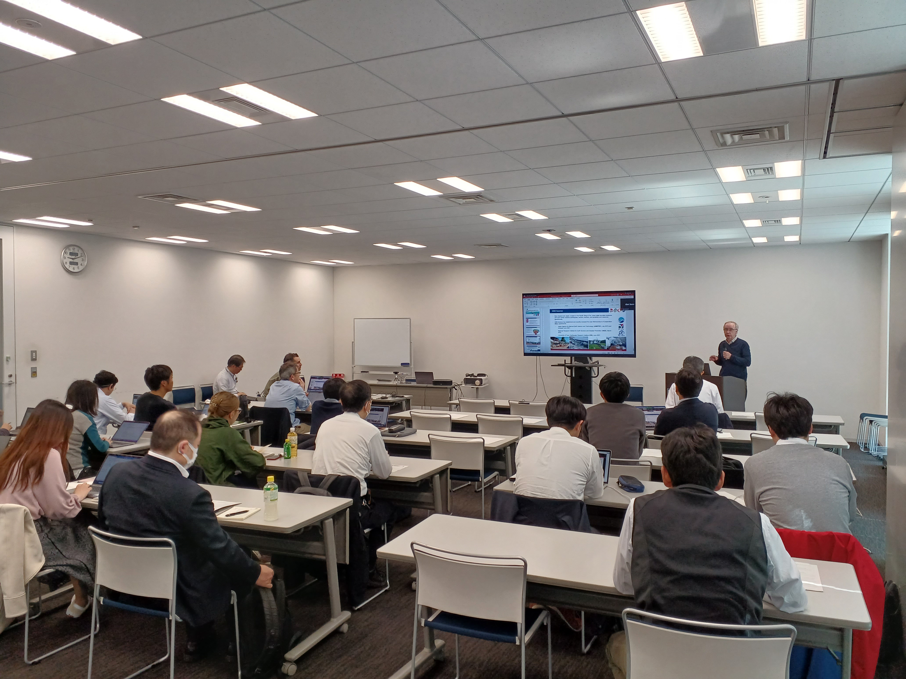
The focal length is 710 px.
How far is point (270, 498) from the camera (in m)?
3.408
